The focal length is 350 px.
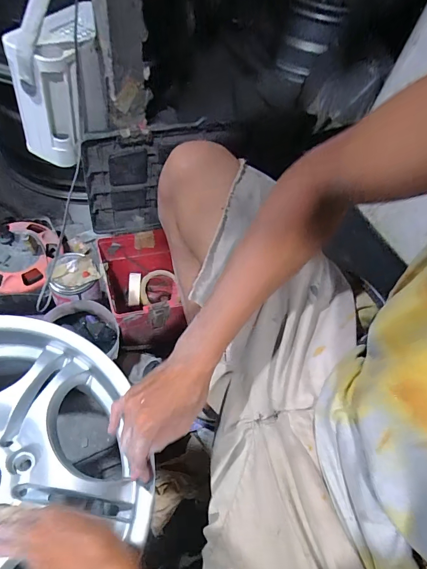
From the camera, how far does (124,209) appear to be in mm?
706

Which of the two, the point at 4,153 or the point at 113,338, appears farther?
the point at 4,153

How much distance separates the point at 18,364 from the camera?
0.520m

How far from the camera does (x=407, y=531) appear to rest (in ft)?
0.790

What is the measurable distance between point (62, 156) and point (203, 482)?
611mm

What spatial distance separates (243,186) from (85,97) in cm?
30.9

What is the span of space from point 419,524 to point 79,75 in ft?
2.104

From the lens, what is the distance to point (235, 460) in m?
0.384

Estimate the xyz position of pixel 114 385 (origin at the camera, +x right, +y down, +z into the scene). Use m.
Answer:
(-0.141, 0.145, 0.459)

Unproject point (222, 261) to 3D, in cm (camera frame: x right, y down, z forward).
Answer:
(0.7, -2.4, 46.5)

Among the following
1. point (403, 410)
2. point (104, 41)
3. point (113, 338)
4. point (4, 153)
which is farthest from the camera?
point (4, 153)

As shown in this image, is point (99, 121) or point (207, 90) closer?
point (99, 121)

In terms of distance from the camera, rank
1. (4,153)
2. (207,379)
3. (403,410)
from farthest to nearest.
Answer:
(4,153)
(207,379)
(403,410)

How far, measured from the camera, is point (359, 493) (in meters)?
0.289

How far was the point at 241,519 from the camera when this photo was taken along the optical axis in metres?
0.342

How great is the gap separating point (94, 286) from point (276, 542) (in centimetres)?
53.4

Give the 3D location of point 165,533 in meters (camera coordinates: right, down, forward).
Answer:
(-0.081, 0.430, 0.521)

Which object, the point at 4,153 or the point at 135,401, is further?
the point at 4,153

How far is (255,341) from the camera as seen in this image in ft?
1.438

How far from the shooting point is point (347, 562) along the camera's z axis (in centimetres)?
27.6

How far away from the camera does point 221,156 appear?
0.470 m

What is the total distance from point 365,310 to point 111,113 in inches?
18.96

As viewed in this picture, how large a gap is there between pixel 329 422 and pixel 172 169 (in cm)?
34.3
